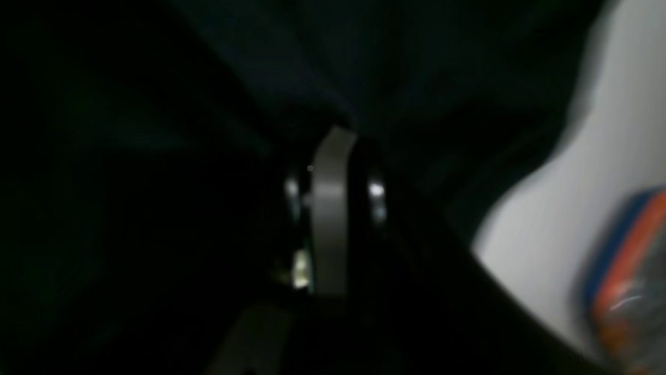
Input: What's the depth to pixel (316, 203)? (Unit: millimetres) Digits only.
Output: 94
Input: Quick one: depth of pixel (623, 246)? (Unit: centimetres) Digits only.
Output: 27.7
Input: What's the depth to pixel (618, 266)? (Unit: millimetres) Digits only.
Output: 271
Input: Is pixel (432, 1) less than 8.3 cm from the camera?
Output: No
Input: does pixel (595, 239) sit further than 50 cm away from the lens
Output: No
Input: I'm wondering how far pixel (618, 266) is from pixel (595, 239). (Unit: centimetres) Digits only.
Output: 2.3
